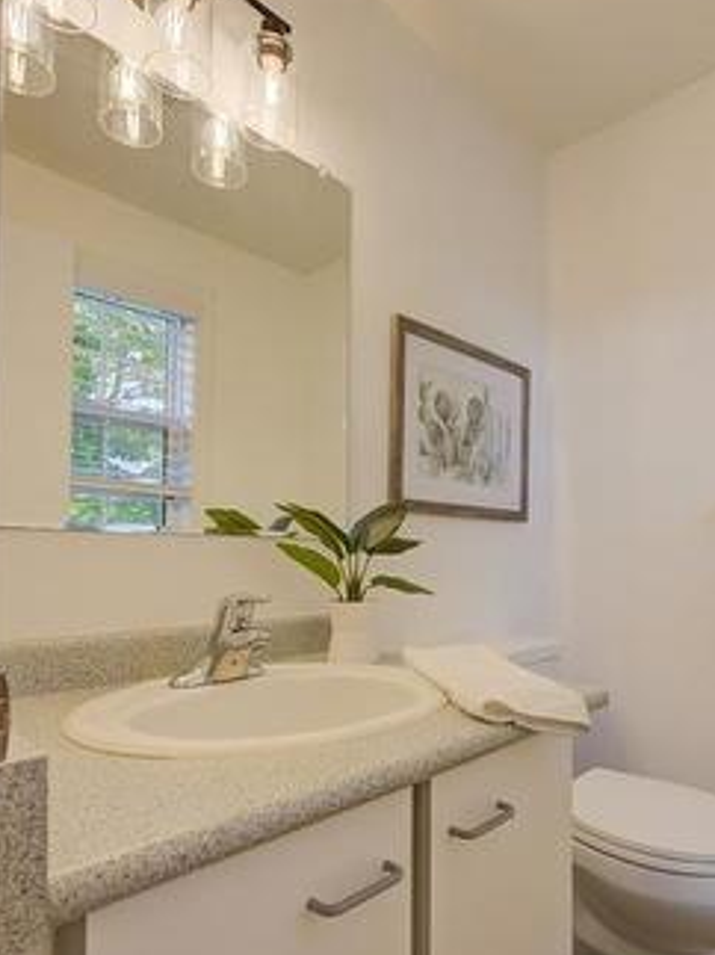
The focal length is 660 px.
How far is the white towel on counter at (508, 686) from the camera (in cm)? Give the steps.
Endpoints: (412, 648), (579, 730)
Real size ≈ 26.1 cm
Apparent size = √((579 - 412)² + (730 - 648)²) = 186 px
Depth = focal length × real size / apparent size = 660 × 26.1 / 186 = 92.6 cm
